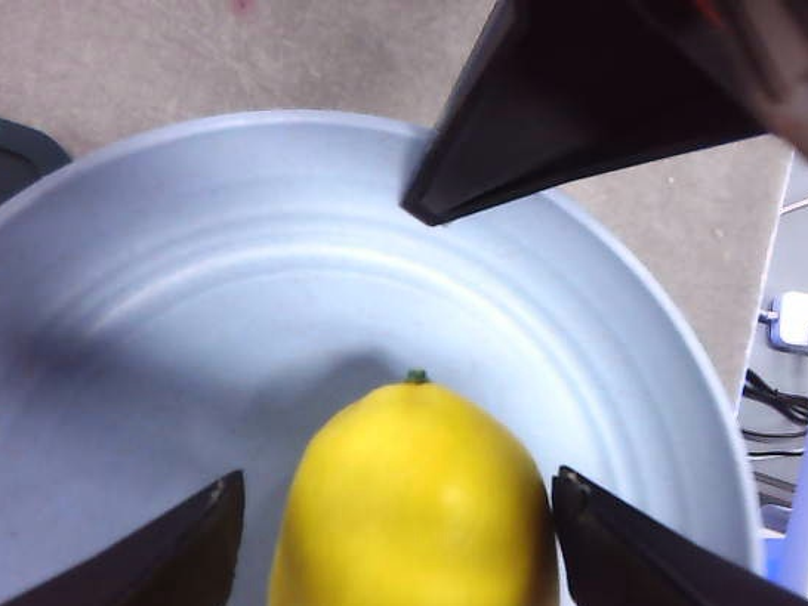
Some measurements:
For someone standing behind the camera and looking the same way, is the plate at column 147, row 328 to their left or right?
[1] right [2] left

[2]

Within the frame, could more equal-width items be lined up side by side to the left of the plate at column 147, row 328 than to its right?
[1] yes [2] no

[2]

